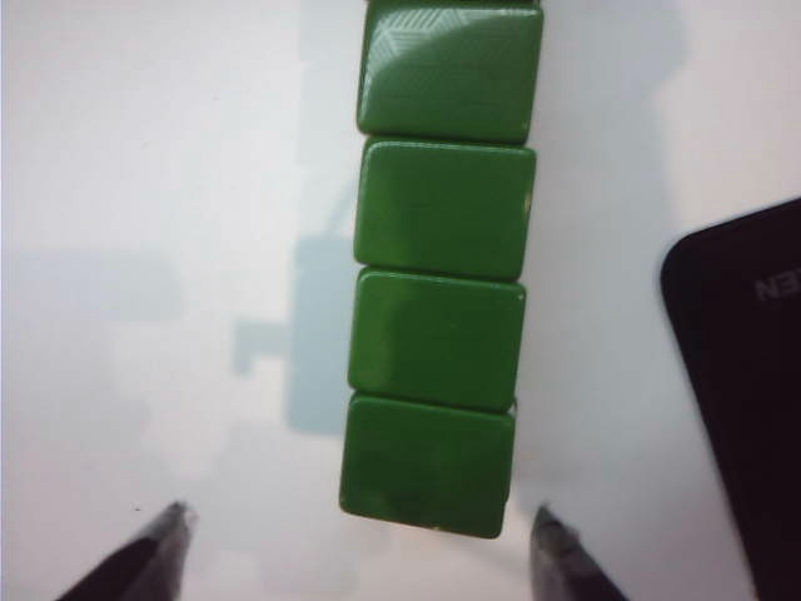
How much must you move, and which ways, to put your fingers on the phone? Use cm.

10.3 cm right, then 0.4 cm up, then 8.8 cm forward

